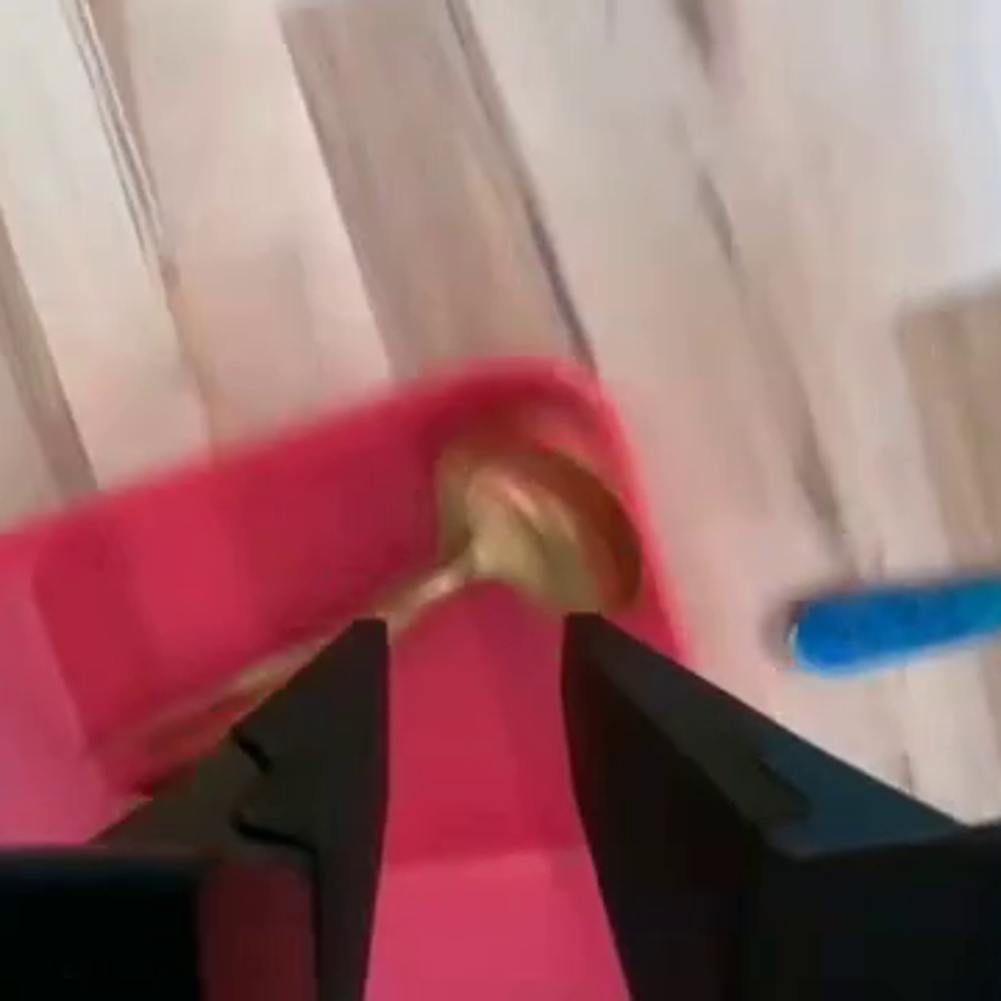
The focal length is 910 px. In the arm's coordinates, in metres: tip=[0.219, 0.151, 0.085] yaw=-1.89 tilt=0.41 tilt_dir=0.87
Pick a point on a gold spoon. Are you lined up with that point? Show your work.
Gold spoon: at (529, 535)
Spot straight below the gripper: (602, 507)
Offset right in the image ≈ -0.015 m
Offset up in the image ≈ -0.007 m
Image right, in the arm's axes = (cos(yaw), sin(yaw)) = (cos(-1.89), sin(-1.89)) = (-0.314, -0.949)
Image up, in the arm's axes = (-sin(yaw), cos(yaw)) = (0.949, -0.314)
Move = offset right * image right + offset up * image up = -0.015 * (-0.314, -0.949) + (-0.007) * (0.949, -0.314) = (-0.002, 0.016) m
Target = tip + move = (0.219, 0.151) + (-0.002, 0.016) = (0.217, 0.167) m
Distance to move = sqrt((-0.002)^2 + 0.016^2) = 0.016 m
Lined up (within 0.02 m)? 0.016 < 0.02, so yes
